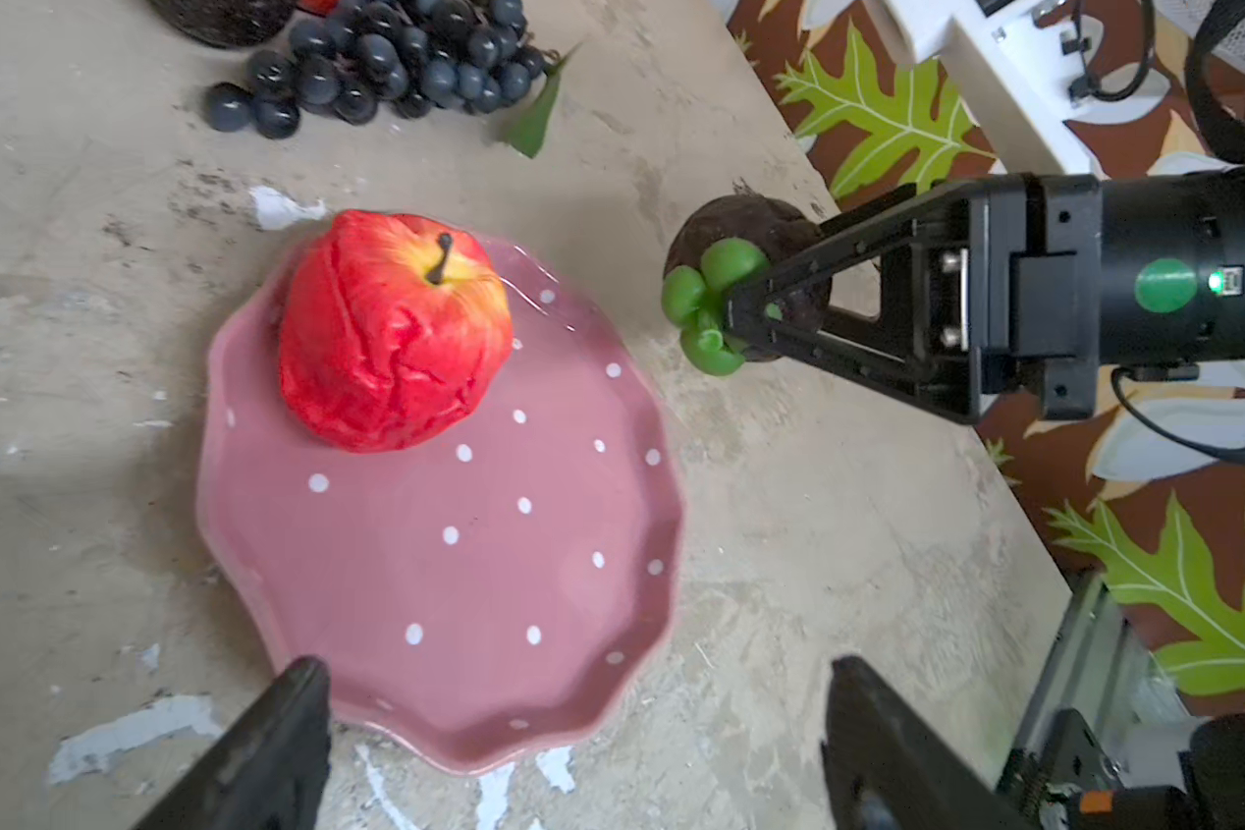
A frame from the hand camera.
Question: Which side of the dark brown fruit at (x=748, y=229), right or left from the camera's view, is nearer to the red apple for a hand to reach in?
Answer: left

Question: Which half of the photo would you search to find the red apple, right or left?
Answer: left

